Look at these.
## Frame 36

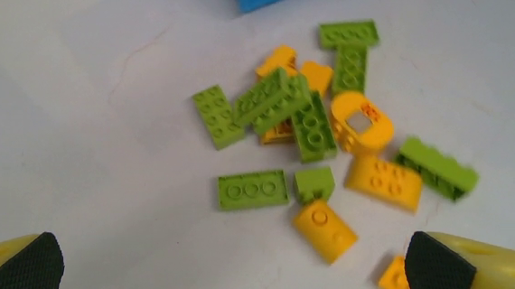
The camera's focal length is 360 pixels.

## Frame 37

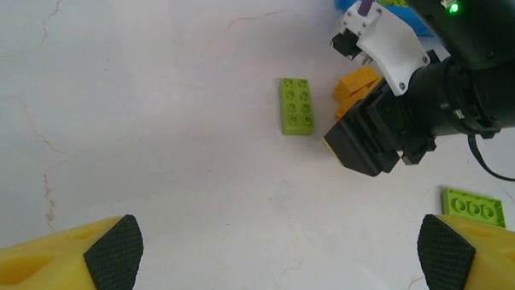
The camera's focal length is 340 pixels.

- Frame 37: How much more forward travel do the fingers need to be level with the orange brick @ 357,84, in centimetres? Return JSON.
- {"estimate_cm": 28.8}
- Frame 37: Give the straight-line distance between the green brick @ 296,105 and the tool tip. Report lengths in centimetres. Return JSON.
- {"estimate_cm": 27.7}
